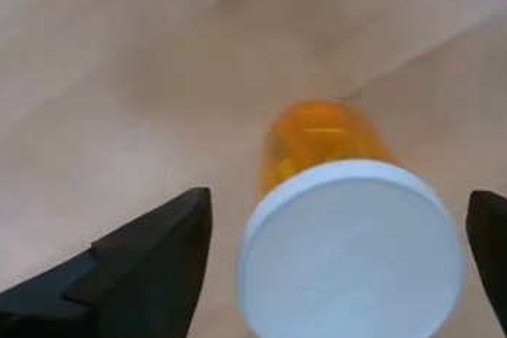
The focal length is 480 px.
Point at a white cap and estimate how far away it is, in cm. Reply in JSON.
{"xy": [347, 257], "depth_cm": 8.9}
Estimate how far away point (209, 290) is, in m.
0.168
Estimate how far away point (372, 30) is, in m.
0.144
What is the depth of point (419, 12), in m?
0.143
